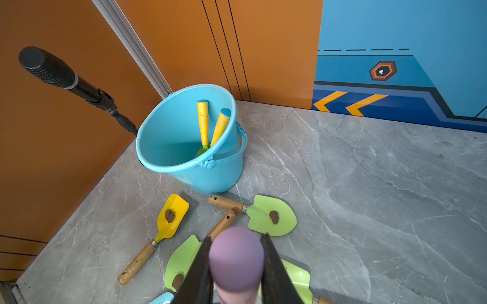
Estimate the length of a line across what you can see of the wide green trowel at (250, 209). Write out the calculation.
True size ≈ 19.2 cm
Edge pixels: (209, 197), (296, 224)
Size in pixels = √((296 - 209)² + (224 - 197)²) = 91 px
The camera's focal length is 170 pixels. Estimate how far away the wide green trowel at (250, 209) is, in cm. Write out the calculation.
Depth = focal length × true size / size in pixels = 170 × 19.2 / 91 = 35.9 cm
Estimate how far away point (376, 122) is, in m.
0.425
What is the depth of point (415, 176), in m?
0.339
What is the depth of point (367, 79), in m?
0.391
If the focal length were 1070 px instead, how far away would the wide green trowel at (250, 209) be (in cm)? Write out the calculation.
Depth = focal length × true size / size in pixels = 1070 × 19.2 / 91 = 225.8 cm
